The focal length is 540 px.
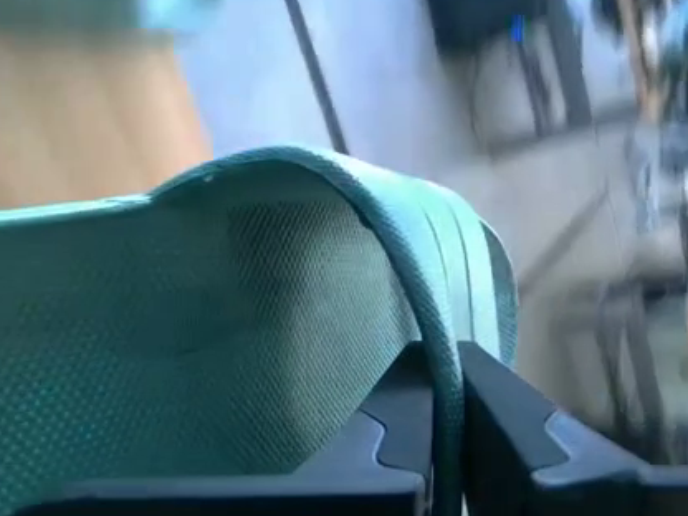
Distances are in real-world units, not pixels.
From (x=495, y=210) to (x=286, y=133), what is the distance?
1.431 m

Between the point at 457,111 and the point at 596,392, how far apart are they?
2.128 m

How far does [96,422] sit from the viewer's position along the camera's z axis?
0.124m

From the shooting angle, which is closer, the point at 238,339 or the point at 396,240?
the point at 396,240

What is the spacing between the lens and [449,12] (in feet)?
9.130

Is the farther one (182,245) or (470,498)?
(182,245)

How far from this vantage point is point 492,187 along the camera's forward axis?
288.4cm

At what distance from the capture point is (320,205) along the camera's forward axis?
14.4cm

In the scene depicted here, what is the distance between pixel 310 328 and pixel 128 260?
47 millimetres

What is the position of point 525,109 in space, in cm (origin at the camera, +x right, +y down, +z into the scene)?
(106.8, -87.1, 310.5)

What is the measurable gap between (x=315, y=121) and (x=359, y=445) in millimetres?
1968

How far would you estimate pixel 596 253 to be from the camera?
12.086 ft

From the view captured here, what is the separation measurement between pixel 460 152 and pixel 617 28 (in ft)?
3.473

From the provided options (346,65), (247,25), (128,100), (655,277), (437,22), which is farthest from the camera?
(655,277)

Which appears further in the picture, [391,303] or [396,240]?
[391,303]

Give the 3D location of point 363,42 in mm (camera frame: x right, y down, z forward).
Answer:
(83, -890, 2251)

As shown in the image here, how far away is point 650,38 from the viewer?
105.79 inches

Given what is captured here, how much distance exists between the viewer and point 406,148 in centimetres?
234.9

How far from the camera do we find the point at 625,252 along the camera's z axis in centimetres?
365.2

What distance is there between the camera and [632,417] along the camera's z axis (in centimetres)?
319.7

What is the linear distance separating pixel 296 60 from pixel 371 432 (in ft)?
6.661

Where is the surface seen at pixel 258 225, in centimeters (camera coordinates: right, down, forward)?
(-2.1, -0.8, 14.2)

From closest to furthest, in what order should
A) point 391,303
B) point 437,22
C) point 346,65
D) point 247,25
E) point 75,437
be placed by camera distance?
point 75,437
point 391,303
point 247,25
point 346,65
point 437,22
